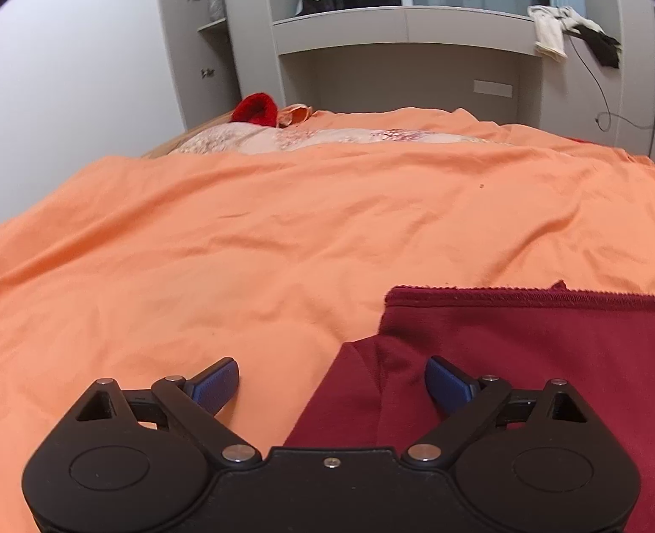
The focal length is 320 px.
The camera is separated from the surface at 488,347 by 15.3 cm.
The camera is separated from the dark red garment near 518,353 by 14.7 cm.
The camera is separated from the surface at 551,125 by 117.8 cm.
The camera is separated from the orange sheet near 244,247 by 29.5 cm.
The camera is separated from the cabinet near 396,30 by 120.3 cm.
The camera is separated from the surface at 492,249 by 23.4 cm.
